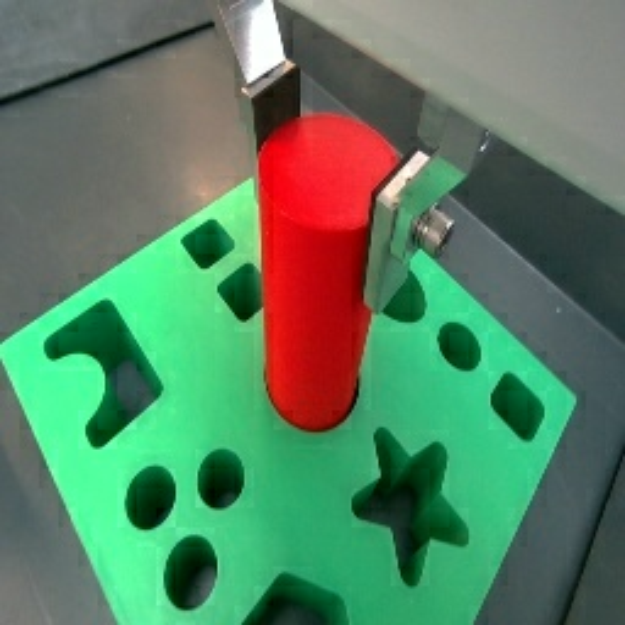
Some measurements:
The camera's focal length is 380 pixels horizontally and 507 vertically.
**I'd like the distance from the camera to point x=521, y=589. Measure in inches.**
Depth: 8.6 inches.

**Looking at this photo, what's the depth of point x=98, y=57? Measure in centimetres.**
That's 41.6 centimetres.

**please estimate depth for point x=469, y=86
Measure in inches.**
Roughly 2.7 inches.

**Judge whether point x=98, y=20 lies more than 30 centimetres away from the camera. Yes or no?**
Yes

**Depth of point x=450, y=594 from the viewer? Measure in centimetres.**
Looks like 16.5 centimetres.

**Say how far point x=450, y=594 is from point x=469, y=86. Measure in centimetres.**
My estimate is 16.0 centimetres.

